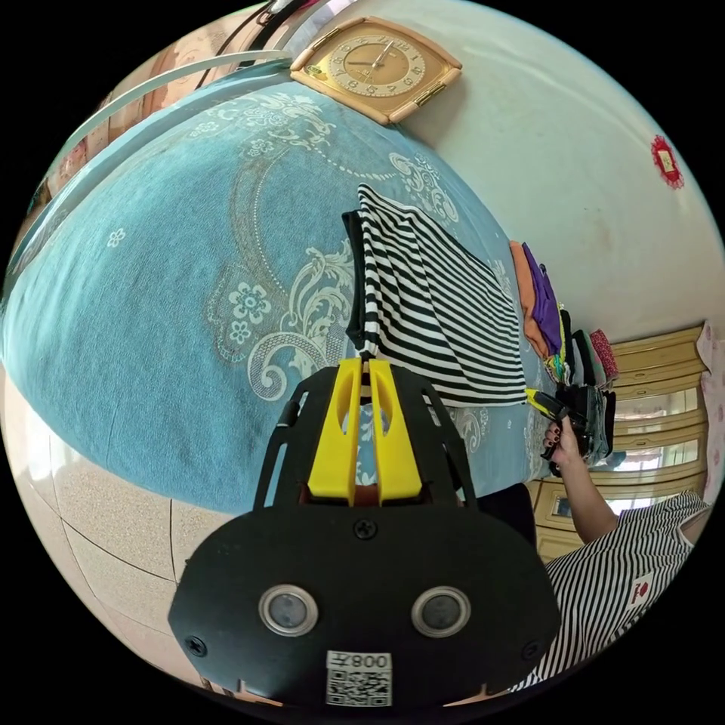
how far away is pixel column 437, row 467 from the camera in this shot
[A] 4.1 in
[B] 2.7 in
B
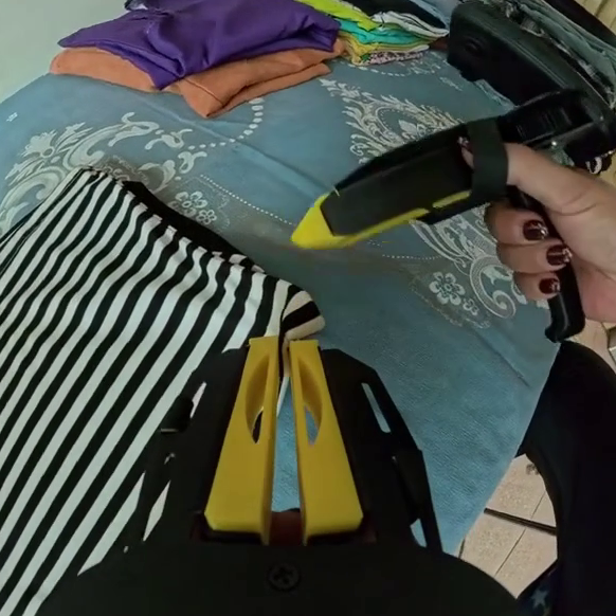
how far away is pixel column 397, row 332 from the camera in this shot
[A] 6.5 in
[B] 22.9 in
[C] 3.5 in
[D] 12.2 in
D
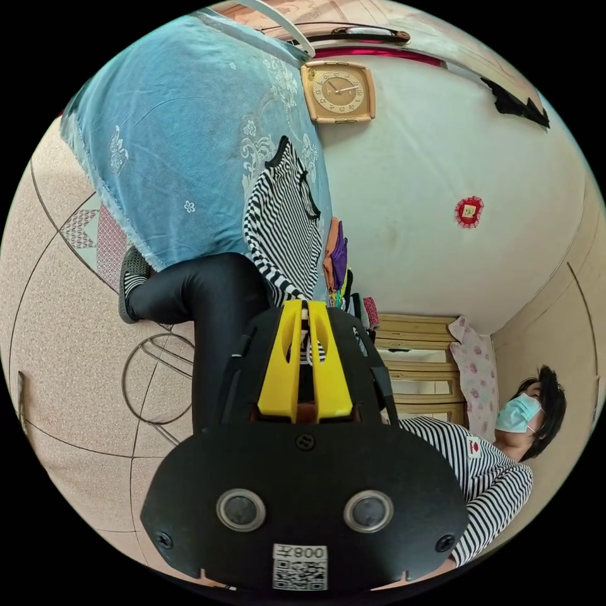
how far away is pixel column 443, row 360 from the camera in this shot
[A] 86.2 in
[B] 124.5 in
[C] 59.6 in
C
